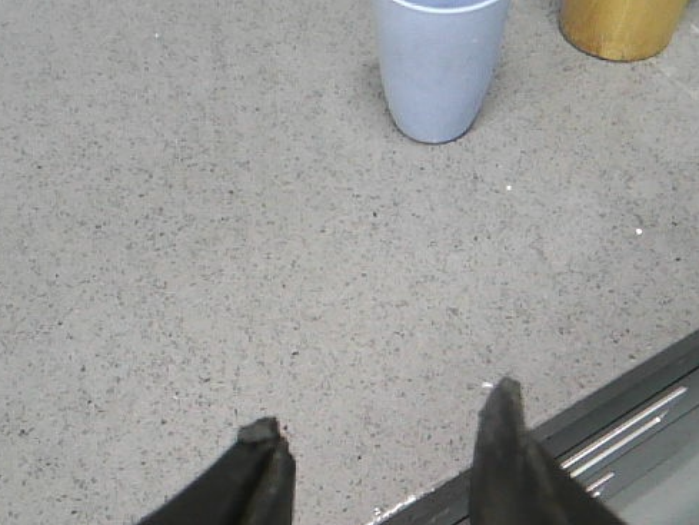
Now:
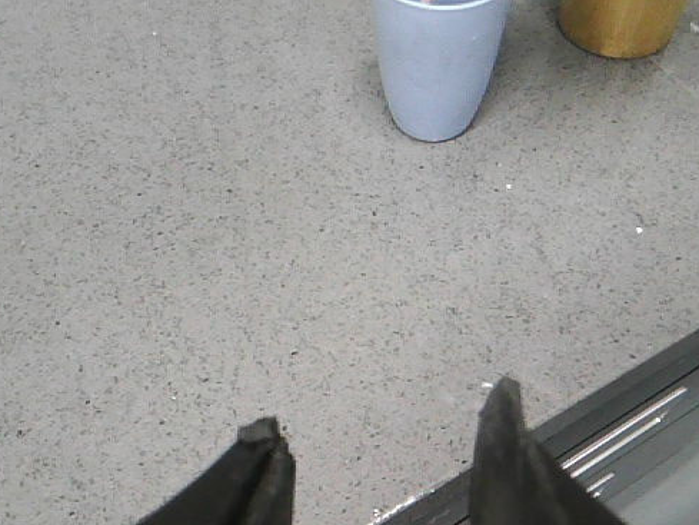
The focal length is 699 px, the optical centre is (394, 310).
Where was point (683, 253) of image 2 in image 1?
[683, 254]
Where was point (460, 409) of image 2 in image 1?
[461, 409]
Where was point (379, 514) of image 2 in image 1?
[379, 513]
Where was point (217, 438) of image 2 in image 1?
[219, 438]
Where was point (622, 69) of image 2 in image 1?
[622, 71]
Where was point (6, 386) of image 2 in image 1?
[9, 386]
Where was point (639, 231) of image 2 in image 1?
[639, 232]
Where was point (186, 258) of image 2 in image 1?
[188, 258]
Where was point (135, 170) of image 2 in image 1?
[137, 172]
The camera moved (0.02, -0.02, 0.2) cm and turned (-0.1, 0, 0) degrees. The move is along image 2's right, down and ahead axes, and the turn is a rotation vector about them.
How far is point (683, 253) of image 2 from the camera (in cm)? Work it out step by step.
Same point in image 1: (683, 254)
Lens distortion: small
Without the rotation = (683, 254) rotated by (0.1, 0, 0) degrees = (683, 253)
Parallax in x = 683 − 683 = 0 px, too small to triangulate
Depth by eye ≈ 39.8 cm
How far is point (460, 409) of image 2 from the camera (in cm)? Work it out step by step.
Same point in image 1: (461, 409)
Lens distortion: small
Without the rotation = (461, 409) rotated by (0.1, 0, 0) degrees = (461, 408)
Parallax in x = 461 − 460 = 1 px, too small to triangulate
Depth by eye ≈ 35.0 cm
